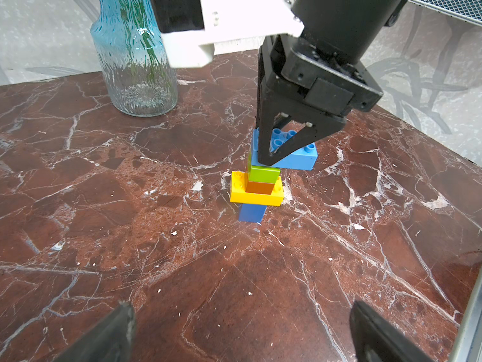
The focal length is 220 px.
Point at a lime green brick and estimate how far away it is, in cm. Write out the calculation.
Pixel: (258, 173)
Endpoints: (247, 167), (276, 180)
Apparent size = sqrt((276 - 247)^2 + (180 - 167)^2) = 32 px
Real size: about 3.6 cm
Distance from the camera = focal length * real size / apparent size = 220 * 3.6 / 32 = 24.8 cm
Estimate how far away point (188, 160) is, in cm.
35.0
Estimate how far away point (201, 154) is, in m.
0.363
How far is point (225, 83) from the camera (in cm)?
52.8
